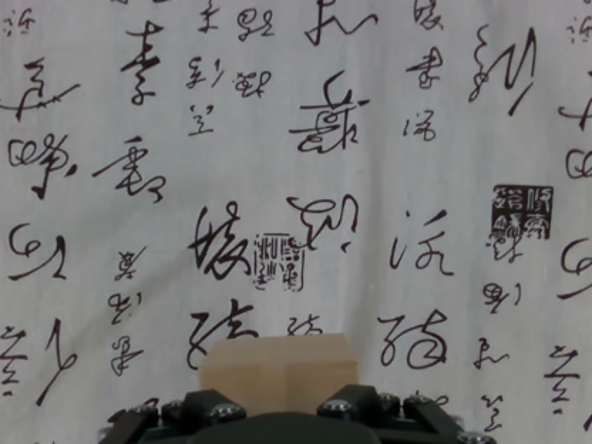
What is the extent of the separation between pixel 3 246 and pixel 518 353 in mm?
287

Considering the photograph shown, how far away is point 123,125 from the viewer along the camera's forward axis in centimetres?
35.0

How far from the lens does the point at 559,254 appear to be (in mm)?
348

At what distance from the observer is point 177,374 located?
1.156 ft

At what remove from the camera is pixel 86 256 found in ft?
1.15

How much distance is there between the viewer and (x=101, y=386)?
35.3 centimetres

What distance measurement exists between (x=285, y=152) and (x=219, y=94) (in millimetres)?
48

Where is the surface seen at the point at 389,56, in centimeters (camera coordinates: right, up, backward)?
(4.9, 8.8, -34.4)

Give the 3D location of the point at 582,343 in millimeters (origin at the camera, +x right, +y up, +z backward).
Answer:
(154, -65, -348)

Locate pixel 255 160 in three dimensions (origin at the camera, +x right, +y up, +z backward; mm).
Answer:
(-22, 34, -349)

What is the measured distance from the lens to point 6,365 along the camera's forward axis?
353 mm

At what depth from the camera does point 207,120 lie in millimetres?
350

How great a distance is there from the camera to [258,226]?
1.151 ft

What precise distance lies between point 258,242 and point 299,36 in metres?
0.11

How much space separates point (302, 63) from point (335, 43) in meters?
0.02

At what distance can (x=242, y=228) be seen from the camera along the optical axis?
0.35m

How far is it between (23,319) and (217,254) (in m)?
0.11

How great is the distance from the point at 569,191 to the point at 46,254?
0.28 metres
